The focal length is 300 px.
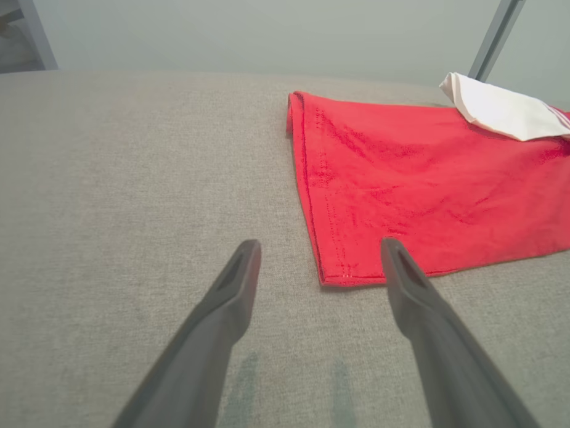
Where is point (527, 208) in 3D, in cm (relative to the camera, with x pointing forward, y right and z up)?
(21.7, 19.3, 0.5)

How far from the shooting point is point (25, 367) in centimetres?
15.3

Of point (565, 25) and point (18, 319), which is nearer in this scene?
point (18, 319)

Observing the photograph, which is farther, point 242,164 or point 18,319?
point 242,164

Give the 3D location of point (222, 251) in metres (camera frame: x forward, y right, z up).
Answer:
(0.197, -0.039, -0.024)

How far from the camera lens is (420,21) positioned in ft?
2.166

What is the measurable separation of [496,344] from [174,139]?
289mm

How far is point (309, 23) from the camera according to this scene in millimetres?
660

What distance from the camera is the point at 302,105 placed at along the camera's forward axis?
0.288 metres

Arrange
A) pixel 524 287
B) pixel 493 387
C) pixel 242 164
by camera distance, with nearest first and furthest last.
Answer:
pixel 493 387 → pixel 524 287 → pixel 242 164

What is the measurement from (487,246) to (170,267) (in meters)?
0.211

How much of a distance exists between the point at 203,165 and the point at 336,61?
1.954 feet

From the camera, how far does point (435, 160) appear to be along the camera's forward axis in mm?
259

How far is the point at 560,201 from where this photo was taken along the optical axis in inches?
8.81

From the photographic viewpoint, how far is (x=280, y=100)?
0.352 metres

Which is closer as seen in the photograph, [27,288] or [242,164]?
[27,288]

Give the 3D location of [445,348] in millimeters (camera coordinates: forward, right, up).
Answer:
(59, 34, -29)

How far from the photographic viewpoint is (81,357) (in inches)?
6.16

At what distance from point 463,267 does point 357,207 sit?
85 millimetres

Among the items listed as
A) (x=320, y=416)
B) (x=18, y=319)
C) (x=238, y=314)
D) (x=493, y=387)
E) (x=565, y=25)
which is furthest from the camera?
(x=565, y=25)

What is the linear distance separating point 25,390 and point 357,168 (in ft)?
0.787

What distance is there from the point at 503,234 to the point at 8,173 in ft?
1.198

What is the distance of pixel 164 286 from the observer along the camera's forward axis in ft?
0.593
